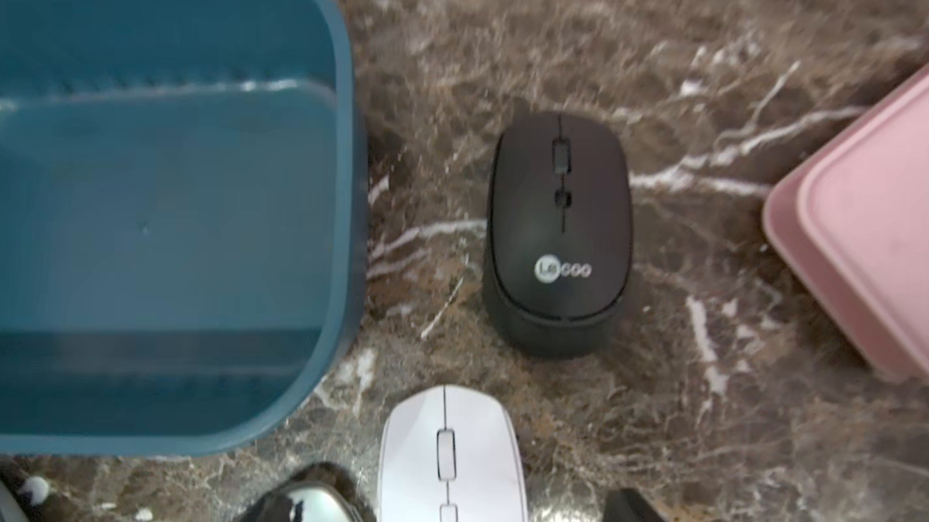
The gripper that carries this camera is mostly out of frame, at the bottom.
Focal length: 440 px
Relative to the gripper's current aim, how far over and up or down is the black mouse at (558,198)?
Right: 4.4 centimetres, up: 3.4 centimetres.
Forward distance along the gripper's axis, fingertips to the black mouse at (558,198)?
10.4 centimetres.
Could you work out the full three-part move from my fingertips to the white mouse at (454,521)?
Right: 0.3 centimetres, down: 6.4 centimetres, forward: 4.5 centimetres.
